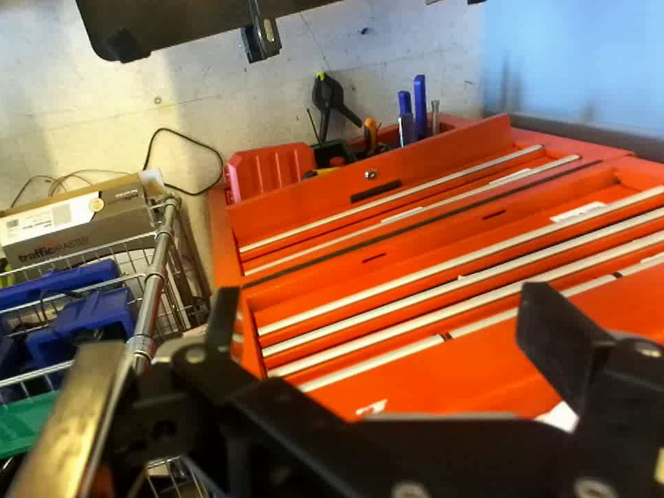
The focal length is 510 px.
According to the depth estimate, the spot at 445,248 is 72.6 cm from the camera.
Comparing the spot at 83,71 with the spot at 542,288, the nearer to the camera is the spot at 542,288.
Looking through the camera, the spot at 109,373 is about 10.1 cm away.
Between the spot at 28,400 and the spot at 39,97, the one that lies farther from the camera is the spot at 39,97.
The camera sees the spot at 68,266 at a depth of 103.5 cm.
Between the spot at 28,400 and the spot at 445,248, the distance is 56.0 cm.
